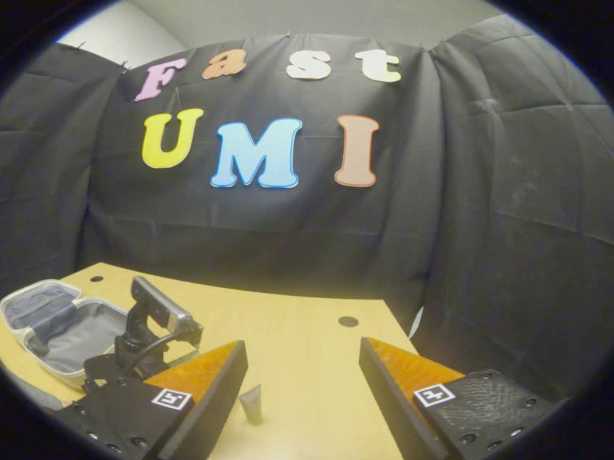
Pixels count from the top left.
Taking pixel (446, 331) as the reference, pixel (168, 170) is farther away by 18.0 centimeters.
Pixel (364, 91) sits 80.1 centimeters from the camera.
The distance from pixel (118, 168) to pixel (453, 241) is 148.8 centimeters.
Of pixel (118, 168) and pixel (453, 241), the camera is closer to pixel (453, 241).
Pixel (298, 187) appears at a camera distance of 84.6 centimeters.
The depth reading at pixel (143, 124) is 84.0 centimeters.
